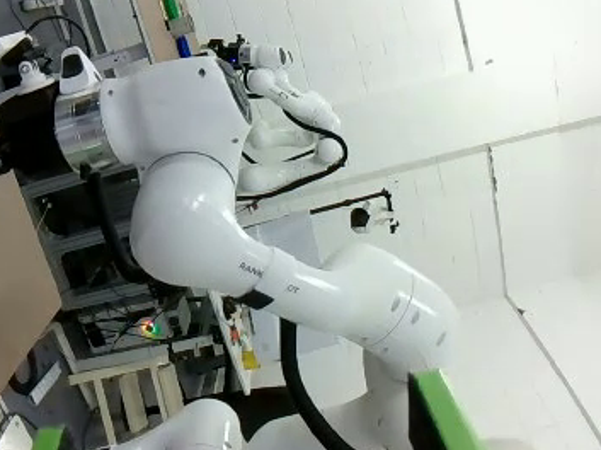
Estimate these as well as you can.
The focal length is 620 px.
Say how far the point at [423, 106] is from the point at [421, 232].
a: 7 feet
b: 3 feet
b
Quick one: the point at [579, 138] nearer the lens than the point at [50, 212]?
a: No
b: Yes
a
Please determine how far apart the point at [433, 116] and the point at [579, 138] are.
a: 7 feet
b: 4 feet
b
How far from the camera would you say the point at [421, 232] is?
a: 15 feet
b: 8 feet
a
